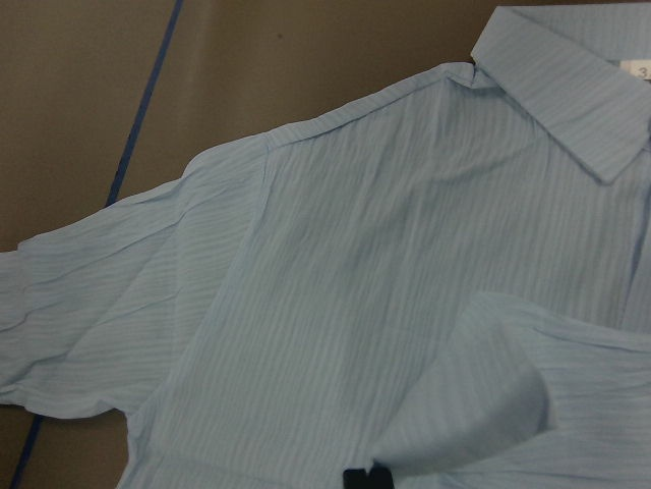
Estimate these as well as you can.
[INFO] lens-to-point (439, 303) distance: 27.4 cm
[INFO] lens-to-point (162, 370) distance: 32.9 cm
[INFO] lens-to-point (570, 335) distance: 24.5 cm
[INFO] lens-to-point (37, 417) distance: 36.2 cm
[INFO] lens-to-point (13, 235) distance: 42.7 cm
